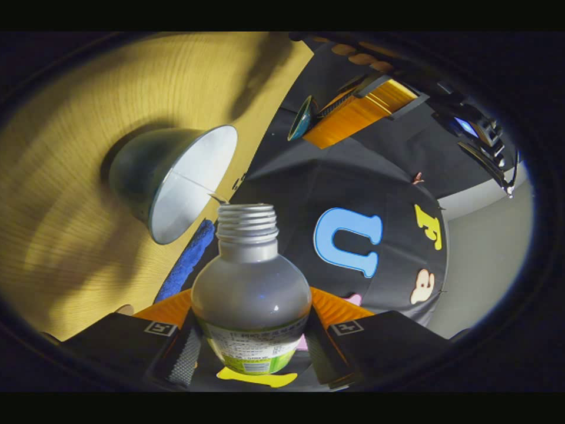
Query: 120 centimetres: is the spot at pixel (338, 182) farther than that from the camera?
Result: no
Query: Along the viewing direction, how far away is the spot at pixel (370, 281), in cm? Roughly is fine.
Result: 70 centimetres
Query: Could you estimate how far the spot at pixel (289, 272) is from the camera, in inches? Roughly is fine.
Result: 4 inches
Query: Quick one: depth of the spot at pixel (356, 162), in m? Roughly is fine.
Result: 0.83 metres
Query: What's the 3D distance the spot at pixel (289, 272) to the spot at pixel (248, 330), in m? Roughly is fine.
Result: 0.04 metres
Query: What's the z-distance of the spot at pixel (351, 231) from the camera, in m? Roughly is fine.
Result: 0.76 metres
